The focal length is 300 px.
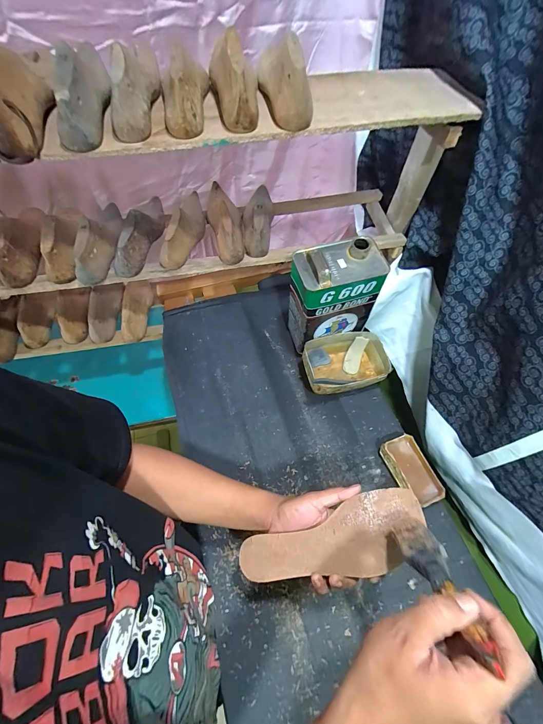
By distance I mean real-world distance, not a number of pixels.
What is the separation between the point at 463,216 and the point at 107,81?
0.618 meters

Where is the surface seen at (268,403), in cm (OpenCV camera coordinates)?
(-0.6, 9.4, 67.9)

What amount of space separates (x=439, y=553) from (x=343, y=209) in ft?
3.380

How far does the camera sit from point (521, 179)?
0.530 meters

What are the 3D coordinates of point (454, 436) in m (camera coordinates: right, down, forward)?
(0.426, 0.174, 0.706)

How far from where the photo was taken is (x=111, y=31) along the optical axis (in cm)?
64.4

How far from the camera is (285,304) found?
80.9 cm

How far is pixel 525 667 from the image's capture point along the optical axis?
20.6cm

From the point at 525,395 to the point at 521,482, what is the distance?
0.192 metres

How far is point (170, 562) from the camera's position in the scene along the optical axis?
1.109 ft

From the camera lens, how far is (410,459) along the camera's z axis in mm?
618

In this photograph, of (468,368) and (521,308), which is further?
(468,368)

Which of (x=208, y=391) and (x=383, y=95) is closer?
(x=383, y=95)

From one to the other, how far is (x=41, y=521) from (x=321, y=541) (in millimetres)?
312

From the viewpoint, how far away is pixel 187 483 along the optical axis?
420 mm

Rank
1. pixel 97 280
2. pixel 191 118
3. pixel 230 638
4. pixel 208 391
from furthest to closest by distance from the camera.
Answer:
pixel 208 391 > pixel 97 280 > pixel 230 638 > pixel 191 118

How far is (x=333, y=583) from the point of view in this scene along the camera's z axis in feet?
1.199

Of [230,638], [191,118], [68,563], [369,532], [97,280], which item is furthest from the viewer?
[97,280]

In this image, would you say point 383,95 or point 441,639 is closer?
point 441,639

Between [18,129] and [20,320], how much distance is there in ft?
1.505

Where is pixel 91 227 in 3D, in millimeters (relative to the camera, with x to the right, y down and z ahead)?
(-352, -263, 593)

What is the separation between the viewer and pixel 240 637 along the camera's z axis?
1.565ft

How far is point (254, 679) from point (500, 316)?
0.720 meters
